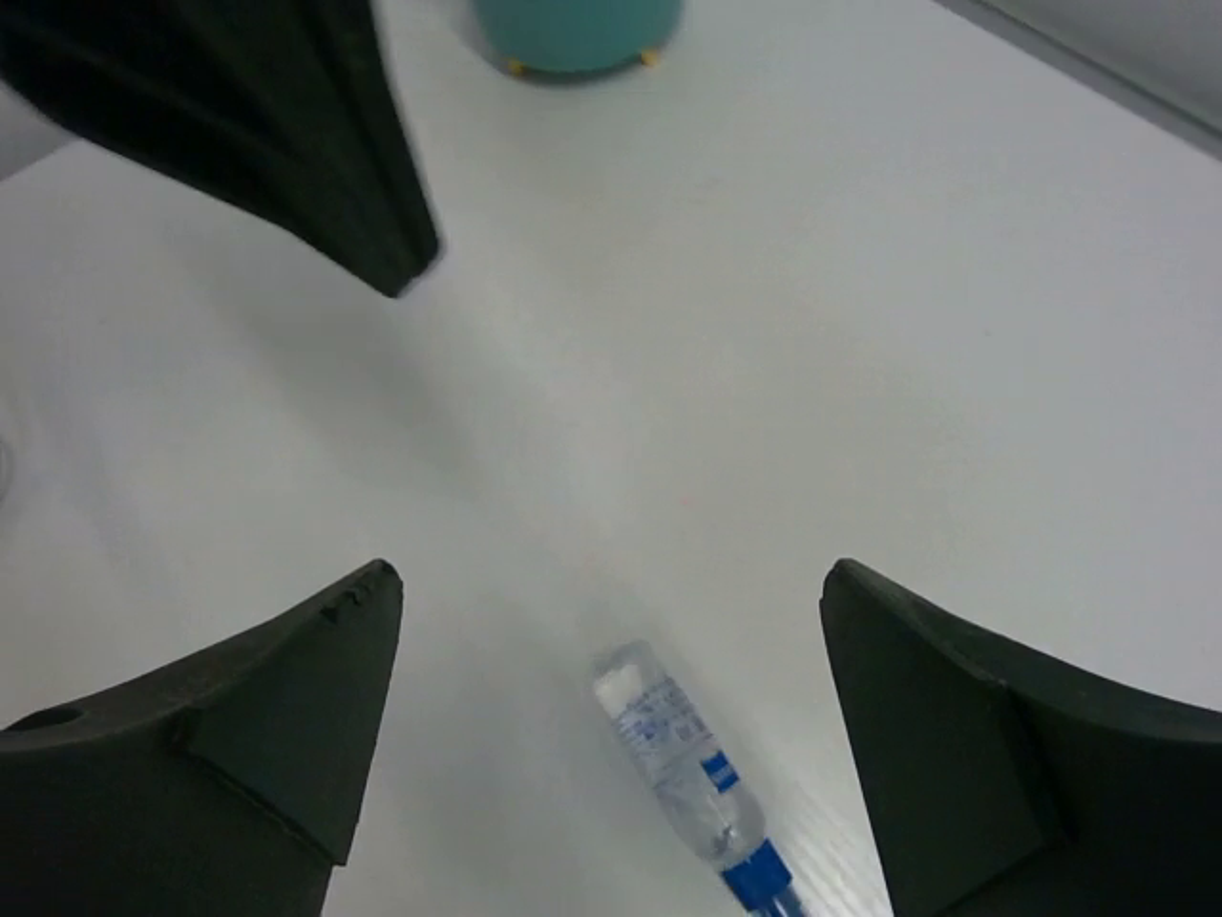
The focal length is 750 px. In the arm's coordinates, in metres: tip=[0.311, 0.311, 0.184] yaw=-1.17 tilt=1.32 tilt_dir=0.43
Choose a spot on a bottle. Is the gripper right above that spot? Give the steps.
Bottle: pixel (711, 807)
Going straight down, the gripper lands at: (660, 726)
Offset right in the image: about 0.020 m
Offset up in the image: about -0.032 m
Image right, in the arm's axes = (cos(yaw), sin(yaw)) = (cos(-1.17), sin(-1.17)) = (0.390, -0.921)
Image up, in the arm's axes = (-sin(yaw), cos(yaw)) = (0.921, 0.390)
Move = offset right * image right + offset up * image up = 0.020 * (0.390, -0.921) + (-0.032) * (0.921, 0.390) = (-0.022, -0.031) m
Target = tip + move = (0.311, 0.311) + (-0.022, -0.031) = (0.289, 0.280) m
Length of the move = sqrt((-0.022)^2 + (-0.031)^2) = 0.038 m
Lined up (within 0.02 m)? 0.038 >= 0.02, so no
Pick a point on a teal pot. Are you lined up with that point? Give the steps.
Teal pot: pixel (548, 37)
Going straight down, the gripper lands at: (660, 726)
Offset right in the image: about -0.054 m
Offset up in the image: about 0.398 m
Image right, in the arm's axes = (cos(yaw), sin(yaw)) = (cos(-1.17), sin(-1.17)) = (0.390, -0.921)
Image up, in the arm's axes = (-sin(yaw), cos(yaw)) = (0.921, 0.390)
Move = offset right * image right + offset up * image up = -0.054 * (0.390, -0.921) + 0.398 * (0.921, 0.390) = (0.345, 0.205) m
Target = tip + move = (0.311, 0.311) + (0.345, 0.205) = (0.656, 0.516) m
Length of the move = sqrt(0.345^2 + 0.205^2) = 0.401 m
Lined up (within 0.02 m)? 0.401 >= 0.02, so no
